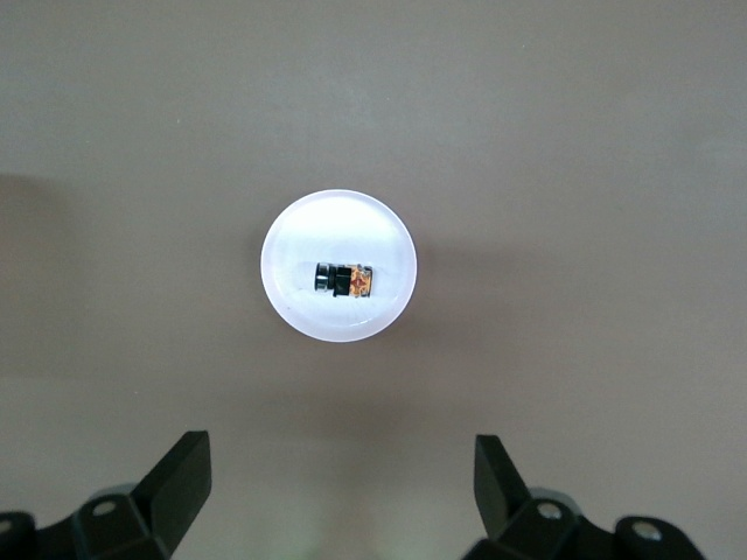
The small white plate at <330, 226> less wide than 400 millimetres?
Yes.
